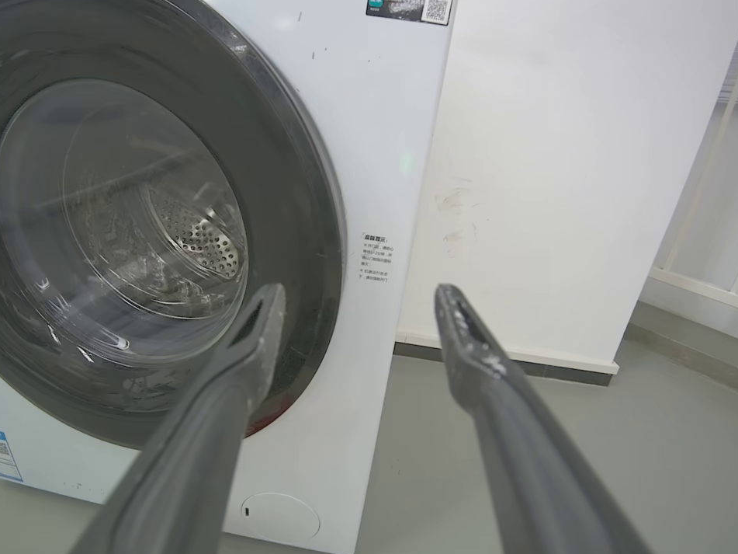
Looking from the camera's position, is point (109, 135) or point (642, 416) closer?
point (109, 135)

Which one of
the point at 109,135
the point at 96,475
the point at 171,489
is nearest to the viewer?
the point at 171,489

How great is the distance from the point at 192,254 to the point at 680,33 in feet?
3.194

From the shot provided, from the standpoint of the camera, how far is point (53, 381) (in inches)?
17.18

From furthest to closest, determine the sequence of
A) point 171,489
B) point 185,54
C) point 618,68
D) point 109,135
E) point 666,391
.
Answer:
point 666,391, point 618,68, point 109,135, point 185,54, point 171,489

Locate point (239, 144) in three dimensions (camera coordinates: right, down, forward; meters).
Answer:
(-0.112, -0.115, 0.325)

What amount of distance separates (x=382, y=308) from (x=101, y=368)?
344 mm

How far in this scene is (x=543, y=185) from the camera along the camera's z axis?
90.1 cm

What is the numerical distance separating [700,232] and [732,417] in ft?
1.691

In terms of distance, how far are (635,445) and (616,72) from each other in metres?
0.804

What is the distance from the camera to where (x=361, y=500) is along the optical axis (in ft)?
1.719

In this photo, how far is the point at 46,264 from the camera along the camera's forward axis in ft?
1.478

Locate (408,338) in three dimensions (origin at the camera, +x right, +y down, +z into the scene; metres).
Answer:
(0.112, 0.176, 1.106)

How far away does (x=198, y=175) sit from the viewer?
0.406 metres

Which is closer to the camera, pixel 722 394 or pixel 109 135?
pixel 109 135

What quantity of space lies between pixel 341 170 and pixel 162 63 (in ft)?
0.568

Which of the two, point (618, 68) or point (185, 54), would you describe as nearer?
point (185, 54)

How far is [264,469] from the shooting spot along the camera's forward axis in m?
0.518

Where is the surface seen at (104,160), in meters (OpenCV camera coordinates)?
(-0.298, -0.131, 0.413)

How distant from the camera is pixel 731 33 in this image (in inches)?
27.90

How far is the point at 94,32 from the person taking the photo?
0.300m

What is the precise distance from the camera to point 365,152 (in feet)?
1.159

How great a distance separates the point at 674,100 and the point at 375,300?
823 millimetres
